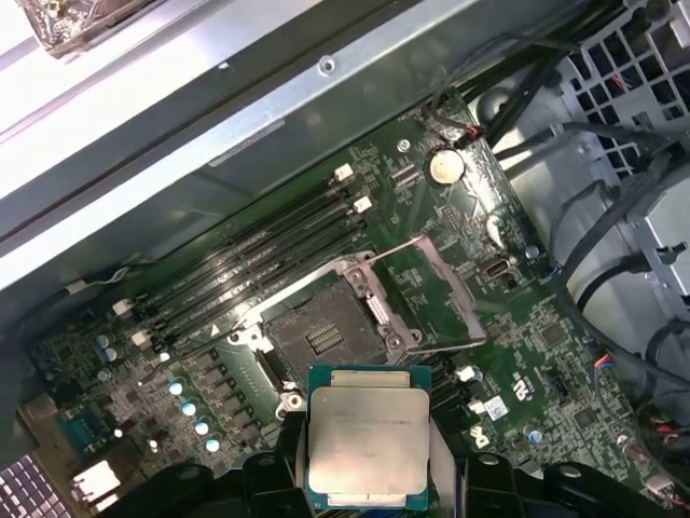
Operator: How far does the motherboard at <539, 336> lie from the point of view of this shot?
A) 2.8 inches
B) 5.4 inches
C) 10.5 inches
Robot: C
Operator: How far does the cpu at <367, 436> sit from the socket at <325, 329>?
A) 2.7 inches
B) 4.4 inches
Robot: B
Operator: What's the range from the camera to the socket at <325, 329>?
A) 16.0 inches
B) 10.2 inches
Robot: B
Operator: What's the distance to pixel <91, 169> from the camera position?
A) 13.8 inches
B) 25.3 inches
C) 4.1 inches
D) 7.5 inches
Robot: C
